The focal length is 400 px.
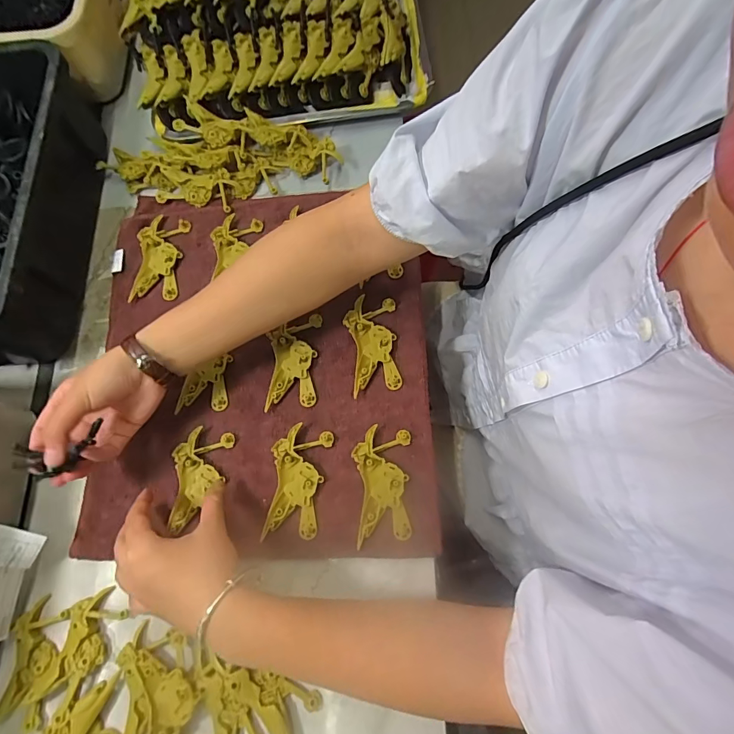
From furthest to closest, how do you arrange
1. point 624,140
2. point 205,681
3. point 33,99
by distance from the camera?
point 33,99 → point 205,681 → point 624,140

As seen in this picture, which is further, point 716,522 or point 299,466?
point 299,466

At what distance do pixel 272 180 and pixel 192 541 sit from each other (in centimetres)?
40.7

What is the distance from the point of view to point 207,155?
0.47 m

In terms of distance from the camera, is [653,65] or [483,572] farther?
[483,572]

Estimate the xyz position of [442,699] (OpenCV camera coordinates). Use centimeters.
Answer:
(5.0, 21.8, 26.4)

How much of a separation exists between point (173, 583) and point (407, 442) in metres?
0.22

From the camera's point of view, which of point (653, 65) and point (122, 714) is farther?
point (122, 714)

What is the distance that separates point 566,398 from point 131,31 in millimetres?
642

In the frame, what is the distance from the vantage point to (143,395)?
351 millimetres

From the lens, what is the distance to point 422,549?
0.36 meters

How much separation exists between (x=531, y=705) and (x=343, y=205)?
0.36 metres

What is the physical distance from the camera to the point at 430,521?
0.37m

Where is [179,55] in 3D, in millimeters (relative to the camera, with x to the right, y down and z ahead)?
(-224, -372, 481)

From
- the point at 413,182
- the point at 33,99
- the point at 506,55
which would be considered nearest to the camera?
the point at 506,55

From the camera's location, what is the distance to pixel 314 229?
335mm

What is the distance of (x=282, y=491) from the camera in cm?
37.4

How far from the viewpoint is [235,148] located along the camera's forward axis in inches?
18.48

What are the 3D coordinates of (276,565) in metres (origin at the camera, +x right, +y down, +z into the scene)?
(-0.083, 0.182, 0.369)

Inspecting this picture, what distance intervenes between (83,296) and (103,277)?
32 mm

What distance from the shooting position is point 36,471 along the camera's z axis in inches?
12.51

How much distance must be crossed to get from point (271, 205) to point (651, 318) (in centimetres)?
41.0

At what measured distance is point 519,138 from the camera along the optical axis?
223 mm
